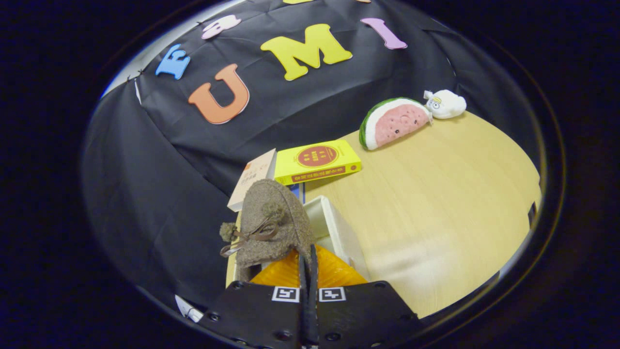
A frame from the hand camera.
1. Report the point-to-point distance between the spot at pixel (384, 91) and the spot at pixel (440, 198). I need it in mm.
678 millimetres
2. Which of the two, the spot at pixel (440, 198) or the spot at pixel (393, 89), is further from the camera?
the spot at pixel (393, 89)
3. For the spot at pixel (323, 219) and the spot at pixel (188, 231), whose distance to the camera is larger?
the spot at pixel (188, 231)
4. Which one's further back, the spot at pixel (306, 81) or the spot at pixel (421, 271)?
the spot at pixel (306, 81)
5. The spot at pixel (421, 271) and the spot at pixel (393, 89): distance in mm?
888 millimetres
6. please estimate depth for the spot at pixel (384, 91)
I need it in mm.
636 millimetres
